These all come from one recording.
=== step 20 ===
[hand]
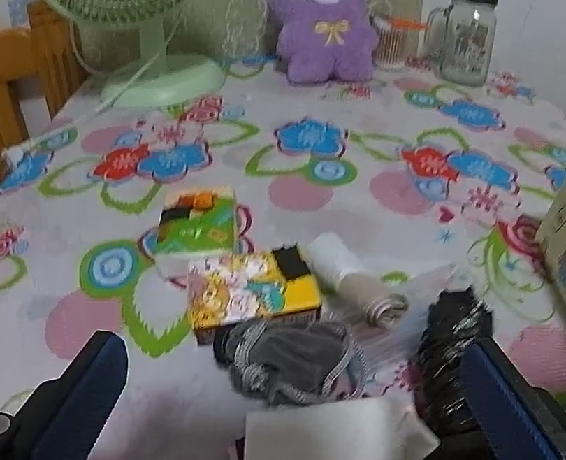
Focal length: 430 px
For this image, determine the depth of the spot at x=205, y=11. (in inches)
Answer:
23.4
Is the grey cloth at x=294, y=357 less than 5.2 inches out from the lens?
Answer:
No
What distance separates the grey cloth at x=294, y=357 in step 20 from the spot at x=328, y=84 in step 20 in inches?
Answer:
17.5
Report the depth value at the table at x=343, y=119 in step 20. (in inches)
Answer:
18.1
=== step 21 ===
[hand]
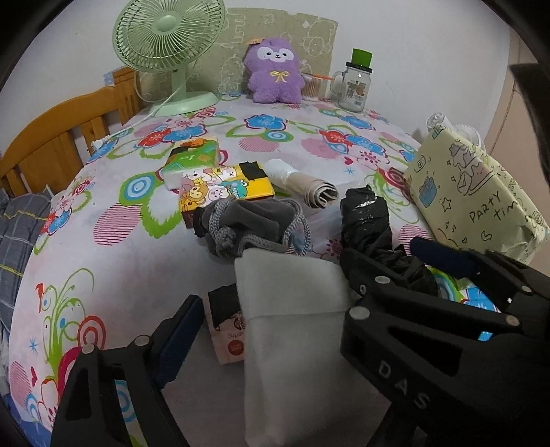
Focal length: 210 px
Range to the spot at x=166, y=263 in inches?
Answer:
5.4
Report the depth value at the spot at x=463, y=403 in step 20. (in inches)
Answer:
7.0
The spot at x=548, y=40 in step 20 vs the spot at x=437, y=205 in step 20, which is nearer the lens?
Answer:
spot at x=437, y=205 in step 20
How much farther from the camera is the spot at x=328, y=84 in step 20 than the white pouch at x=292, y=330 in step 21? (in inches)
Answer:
18.4
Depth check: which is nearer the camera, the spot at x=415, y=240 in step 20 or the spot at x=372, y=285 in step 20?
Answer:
spot at x=372, y=285 in step 20
